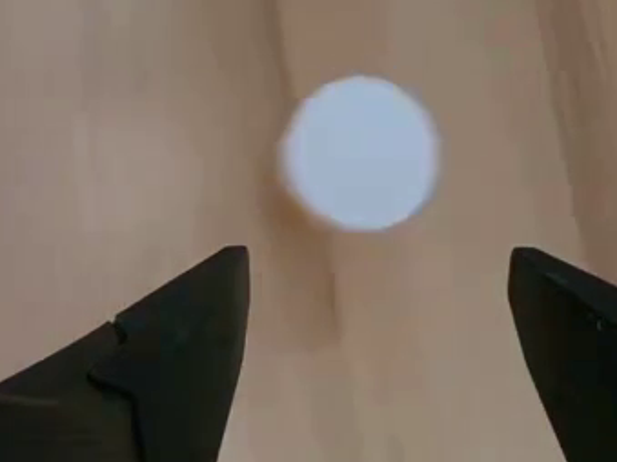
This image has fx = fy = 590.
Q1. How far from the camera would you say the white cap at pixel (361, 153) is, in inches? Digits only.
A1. 6.7

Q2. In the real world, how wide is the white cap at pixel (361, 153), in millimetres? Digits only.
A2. 46

